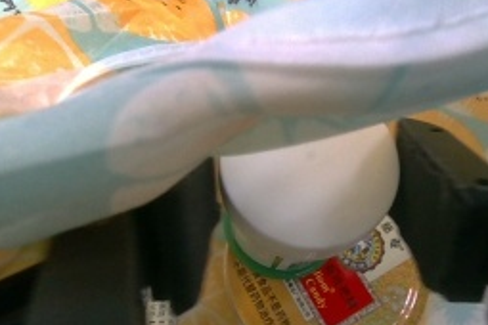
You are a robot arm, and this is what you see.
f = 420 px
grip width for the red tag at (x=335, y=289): 1.8 cm.
